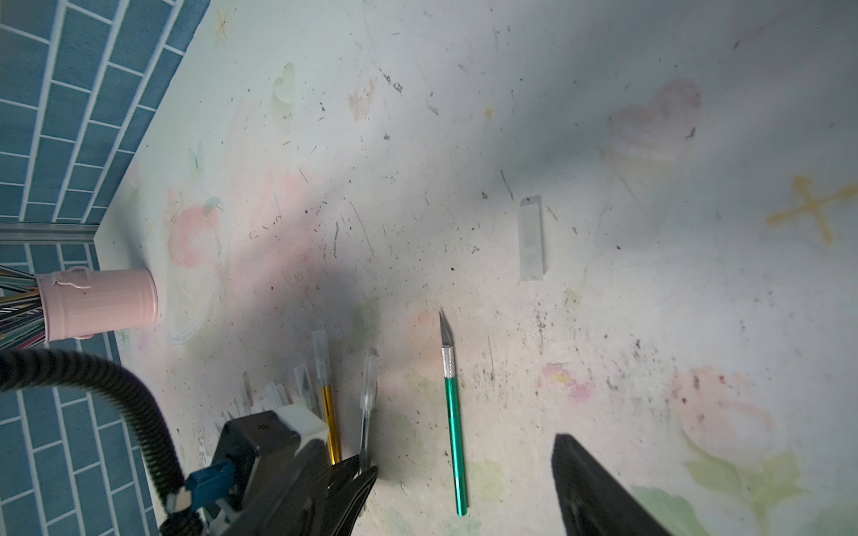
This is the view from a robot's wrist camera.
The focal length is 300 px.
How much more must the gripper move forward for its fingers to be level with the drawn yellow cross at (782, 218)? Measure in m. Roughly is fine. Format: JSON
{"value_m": 0.06}
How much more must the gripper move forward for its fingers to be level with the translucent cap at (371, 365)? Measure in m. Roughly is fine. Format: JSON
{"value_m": 0.14}
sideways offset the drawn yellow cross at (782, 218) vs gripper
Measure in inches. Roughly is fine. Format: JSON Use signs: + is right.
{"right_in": 6}
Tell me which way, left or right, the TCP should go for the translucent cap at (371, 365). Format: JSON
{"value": "left"}
